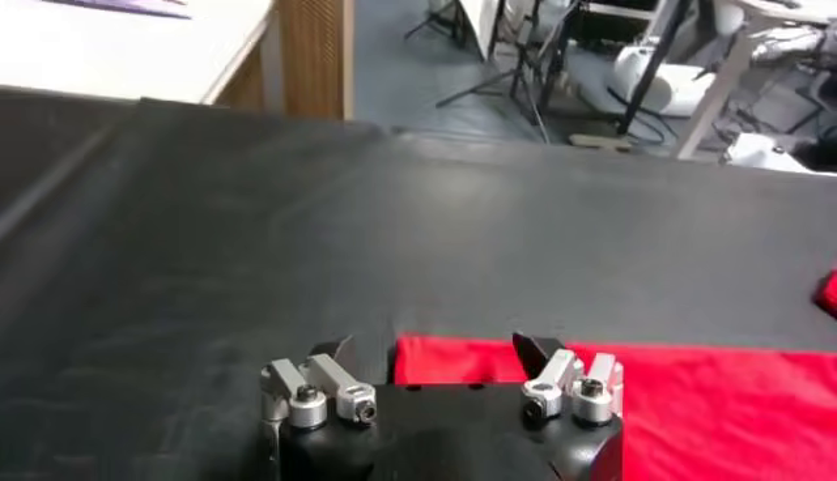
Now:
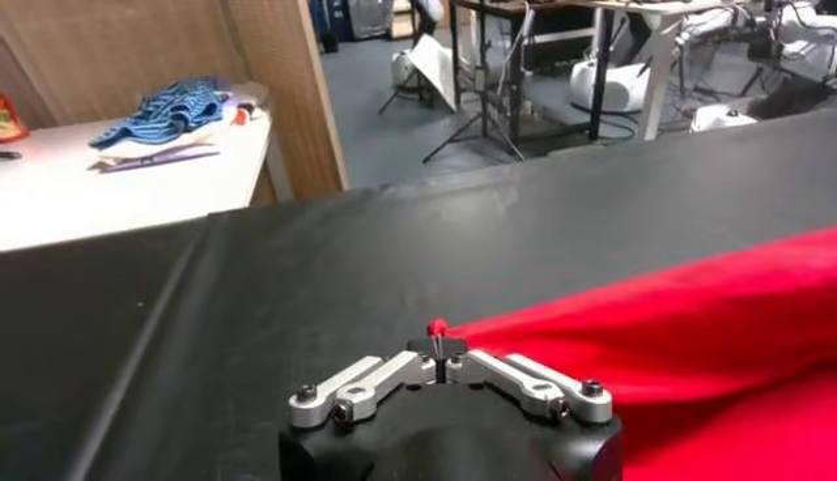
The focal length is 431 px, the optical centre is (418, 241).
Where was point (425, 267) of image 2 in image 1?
[439, 277]
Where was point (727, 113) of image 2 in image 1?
[772, 148]
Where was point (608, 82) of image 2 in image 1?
[656, 78]
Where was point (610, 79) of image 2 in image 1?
[659, 74]
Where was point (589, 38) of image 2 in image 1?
[645, 23]
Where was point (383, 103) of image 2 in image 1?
[411, 28]
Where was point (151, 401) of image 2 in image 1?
out of view
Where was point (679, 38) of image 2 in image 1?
[755, 50]
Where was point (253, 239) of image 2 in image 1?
[191, 156]
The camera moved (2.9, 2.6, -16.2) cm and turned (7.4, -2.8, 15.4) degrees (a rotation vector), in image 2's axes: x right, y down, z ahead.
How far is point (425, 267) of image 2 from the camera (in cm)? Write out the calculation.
In image 1: (439, 277)
Lens distortion: small
With the camera's turn undone = (439, 277) rotated by (-7.4, 2.8, -15.4) degrees = (477, 324)
Parallax in y = 324 - 267 = 57 px
Pixels from centre = 324 - 241 = 83 px
Depth = (focal length * move down - pixels from centre * move ahead) / parallax = (431 * 2.6 - 83 * (-16.2)) / 57 = (1120.6 - (-1344.6)) / 57 = 2465.2 / 57 = 43.2 cm
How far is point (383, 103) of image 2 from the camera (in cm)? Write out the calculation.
In image 1: (411, 28)
Lens distortion: small
With the camera's turn undone = (411, 28) rotated by (-7.4, 2.8, -15.4) degrees = (386, 99)
Parallax in y = 99 - 103 = -4 px, too small to triangulate
Estimated depth ~ 343.1 cm
